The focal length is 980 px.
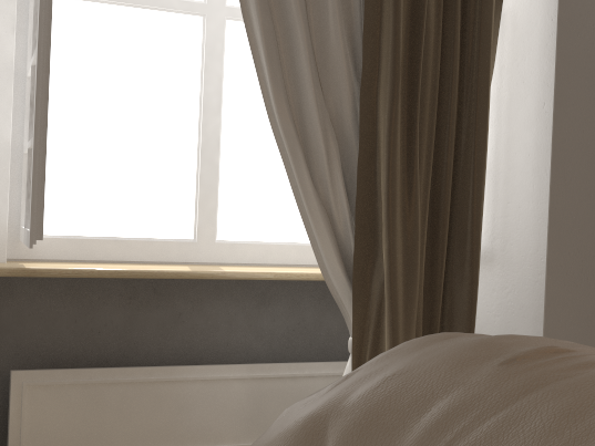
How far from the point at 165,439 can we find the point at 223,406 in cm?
25

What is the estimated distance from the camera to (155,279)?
11.9 feet

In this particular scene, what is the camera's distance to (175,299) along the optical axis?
12.0 feet

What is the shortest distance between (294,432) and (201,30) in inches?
122

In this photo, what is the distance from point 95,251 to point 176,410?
658 mm

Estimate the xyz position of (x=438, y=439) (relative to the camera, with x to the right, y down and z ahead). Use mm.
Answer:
(109, 170, 778)

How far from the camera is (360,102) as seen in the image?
3112 mm

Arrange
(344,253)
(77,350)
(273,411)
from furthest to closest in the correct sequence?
(273,411), (77,350), (344,253)

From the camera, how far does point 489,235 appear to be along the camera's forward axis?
359 centimetres

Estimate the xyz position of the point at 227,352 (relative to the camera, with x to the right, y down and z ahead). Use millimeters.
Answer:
(-269, 499, 3774)

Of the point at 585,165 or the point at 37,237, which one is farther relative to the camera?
the point at 585,165

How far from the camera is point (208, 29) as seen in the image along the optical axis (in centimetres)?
382

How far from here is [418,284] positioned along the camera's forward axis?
10.3 ft

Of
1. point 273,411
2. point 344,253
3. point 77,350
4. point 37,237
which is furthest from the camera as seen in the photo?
point 273,411

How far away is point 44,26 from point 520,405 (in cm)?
238

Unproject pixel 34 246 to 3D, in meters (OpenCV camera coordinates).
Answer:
(-0.95, 0.08, 3.52)

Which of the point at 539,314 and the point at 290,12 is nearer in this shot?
the point at 290,12

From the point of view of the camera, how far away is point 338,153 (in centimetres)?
313

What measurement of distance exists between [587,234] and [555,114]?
426 millimetres

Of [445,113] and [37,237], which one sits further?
[445,113]

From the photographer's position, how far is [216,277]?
3475 millimetres

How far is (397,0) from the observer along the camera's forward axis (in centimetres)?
309

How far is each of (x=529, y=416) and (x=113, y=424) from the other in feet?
9.44
